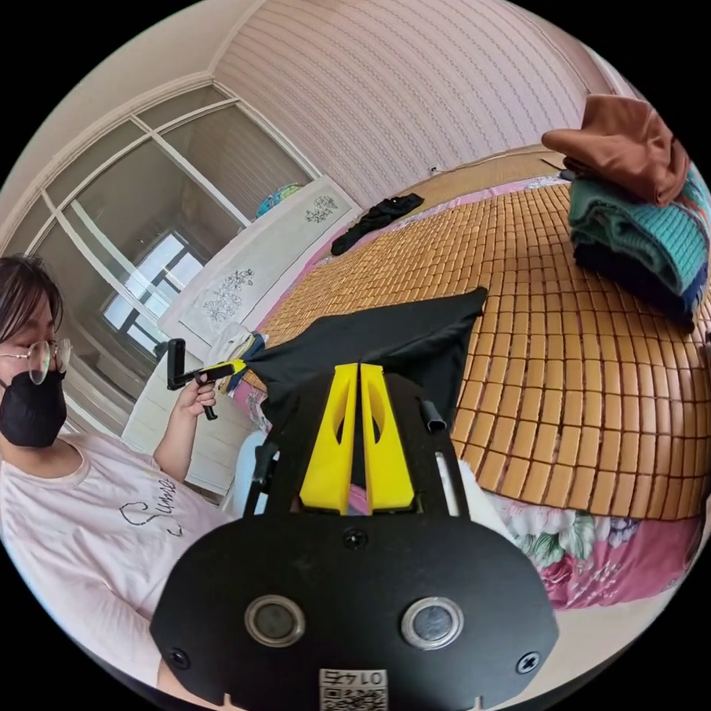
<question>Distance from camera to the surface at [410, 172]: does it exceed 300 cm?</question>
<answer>no</answer>
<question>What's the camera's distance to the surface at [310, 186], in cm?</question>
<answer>174.7 cm</answer>
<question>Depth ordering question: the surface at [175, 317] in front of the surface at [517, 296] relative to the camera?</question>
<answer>no</answer>
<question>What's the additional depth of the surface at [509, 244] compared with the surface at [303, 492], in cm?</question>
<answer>37.4 cm</answer>
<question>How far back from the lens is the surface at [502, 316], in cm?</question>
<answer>33.6 cm</answer>
